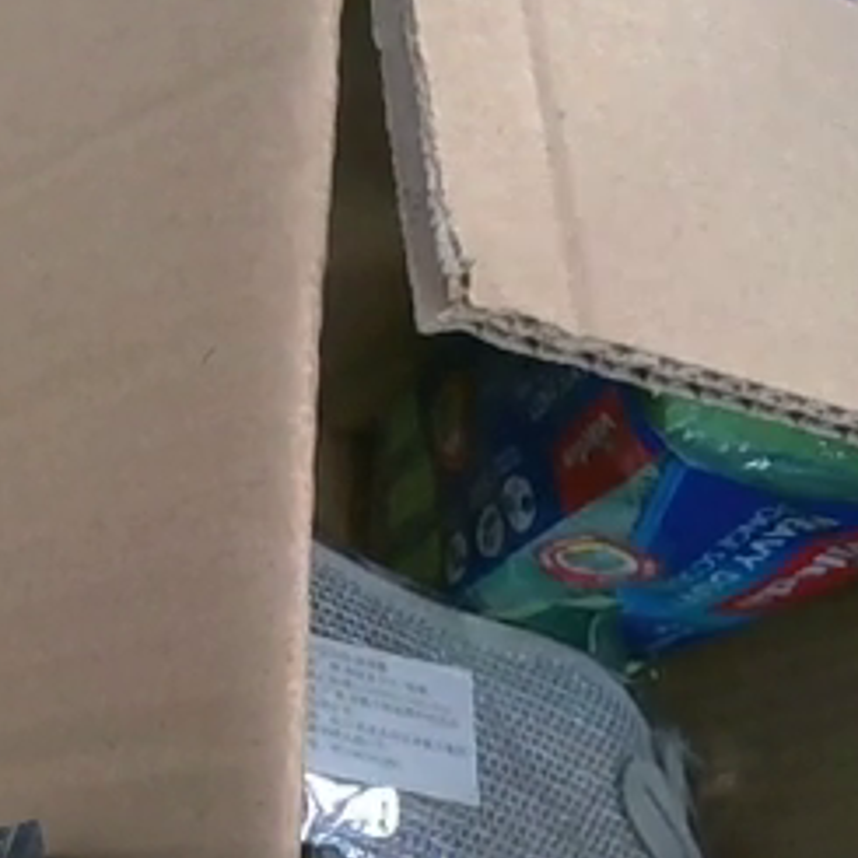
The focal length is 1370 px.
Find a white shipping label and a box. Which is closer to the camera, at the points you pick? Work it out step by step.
White shipping label: at (393, 719), depth ≈ 26.4 cm
Box: at (243, 124), depth ≈ 16.1 cm
Compare the depths: 16.1 < 26.4
Closer: box
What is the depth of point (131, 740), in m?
0.145
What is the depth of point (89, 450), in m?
0.160
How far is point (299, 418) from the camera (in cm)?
14.9
